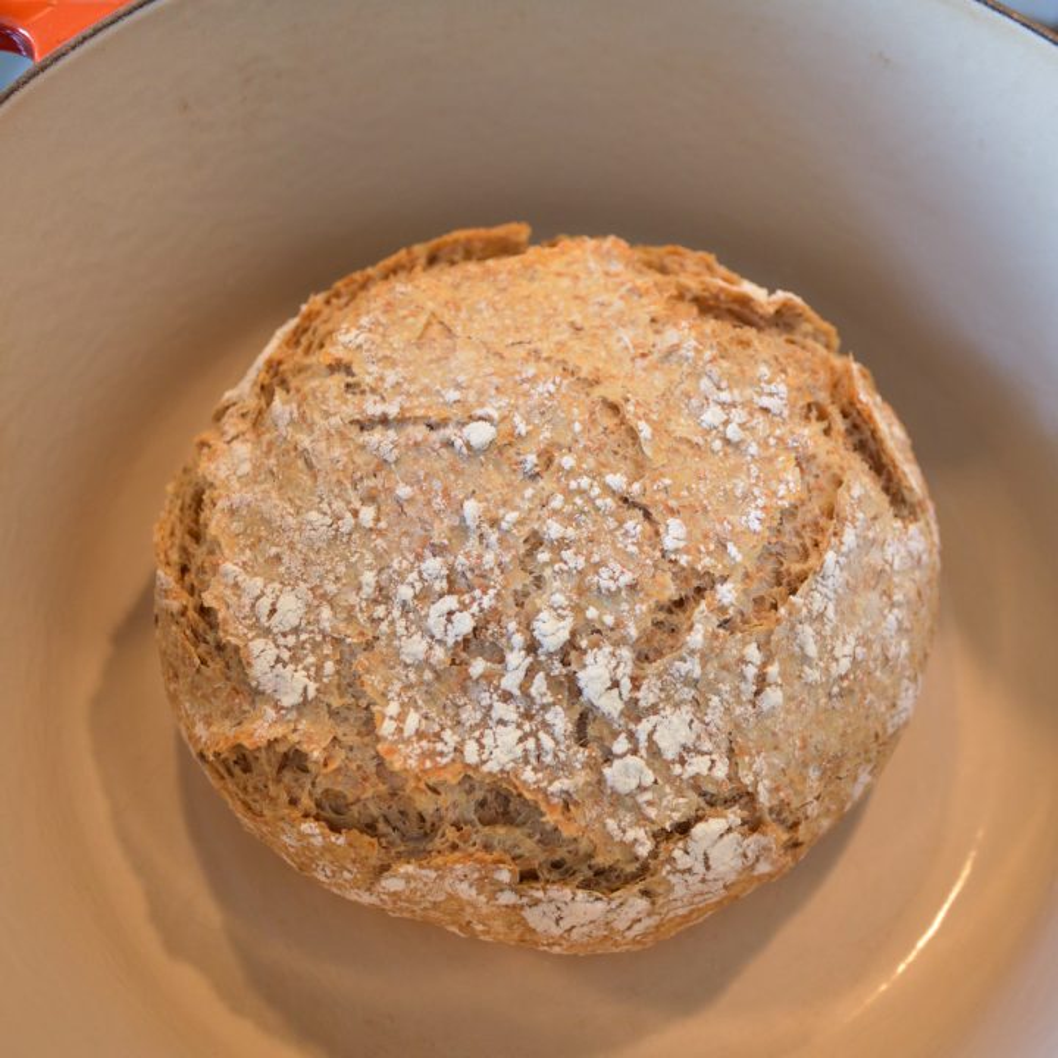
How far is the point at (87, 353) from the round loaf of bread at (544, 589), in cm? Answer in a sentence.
The point at (87, 353) and the round loaf of bread at (544, 589) sit about 15.8 centimetres from each other.
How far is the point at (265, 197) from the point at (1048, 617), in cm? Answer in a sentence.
The point at (265, 197) and the point at (1048, 617) sit about 26.1 centimetres from each other.
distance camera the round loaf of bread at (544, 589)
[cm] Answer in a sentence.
The camera is separated from the round loaf of bread at (544, 589) by 38.5 centimetres.
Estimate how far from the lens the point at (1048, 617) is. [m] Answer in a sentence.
In this image, the depth of the point at (1048, 617) is roughly 0.467 metres.
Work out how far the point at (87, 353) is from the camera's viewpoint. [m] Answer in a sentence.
The point at (87, 353) sits 0.451 metres from the camera.
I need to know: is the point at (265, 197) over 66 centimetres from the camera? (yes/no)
No.
